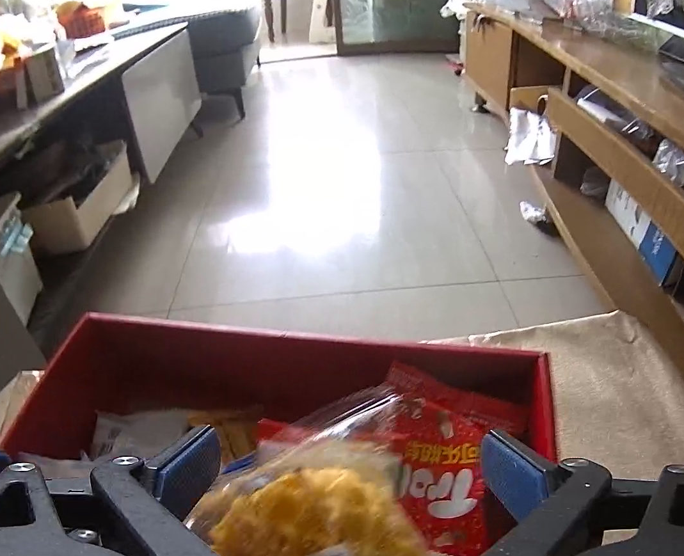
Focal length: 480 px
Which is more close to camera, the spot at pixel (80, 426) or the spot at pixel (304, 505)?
the spot at pixel (304, 505)
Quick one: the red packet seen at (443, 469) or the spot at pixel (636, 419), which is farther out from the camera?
the spot at pixel (636, 419)
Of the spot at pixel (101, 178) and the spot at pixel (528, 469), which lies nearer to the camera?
the spot at pixel (528, 469)
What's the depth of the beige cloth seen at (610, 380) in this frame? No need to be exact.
280 millimeters
